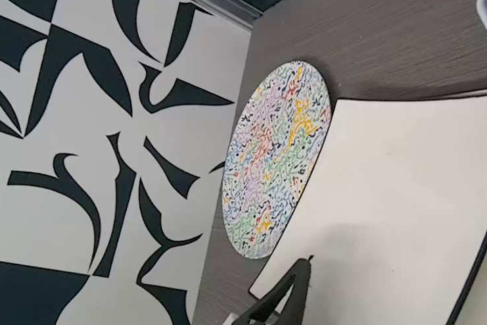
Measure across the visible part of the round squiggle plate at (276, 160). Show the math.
Real size ≈ 25.5 cm
Edge pixels: (230, 243), (311, 65)
Size in pixels = √((311 − 230)² + (243 − 65)²) = 196 px
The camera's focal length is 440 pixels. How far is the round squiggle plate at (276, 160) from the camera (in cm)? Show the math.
Distance from the camera = focal length × real size / size in pixels = 440 × 25.5 / 196 = 57.2 cm
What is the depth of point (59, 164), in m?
0.654
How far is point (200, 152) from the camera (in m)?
0.780
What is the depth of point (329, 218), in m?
0.433
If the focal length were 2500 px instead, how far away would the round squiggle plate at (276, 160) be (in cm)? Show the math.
Distance from the camera = focal length × real size / size in pixels = 2500 × 25.5 / 196 = 325.3 cm
